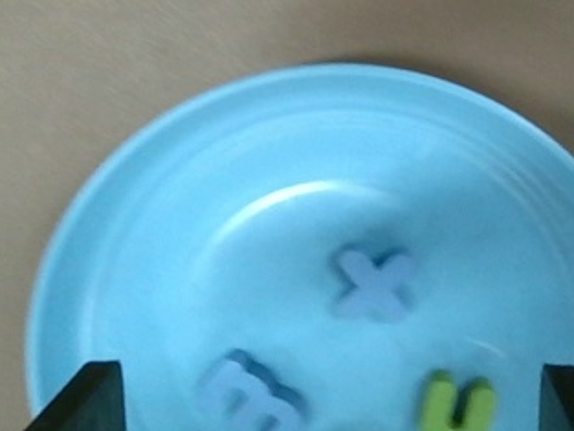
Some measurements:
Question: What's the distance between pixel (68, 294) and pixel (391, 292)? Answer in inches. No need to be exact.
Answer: Around 4 inches, point to point.

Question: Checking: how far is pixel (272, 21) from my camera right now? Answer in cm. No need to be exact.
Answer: Estimated at 23 centimetres.

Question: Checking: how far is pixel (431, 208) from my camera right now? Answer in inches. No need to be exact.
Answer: Estimated at 9 inches.

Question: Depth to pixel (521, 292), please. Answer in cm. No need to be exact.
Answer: Its depth is about 24 centimetres.

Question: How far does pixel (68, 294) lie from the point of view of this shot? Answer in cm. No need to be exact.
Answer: 24 centimetres or so.

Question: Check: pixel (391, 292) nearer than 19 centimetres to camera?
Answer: nope

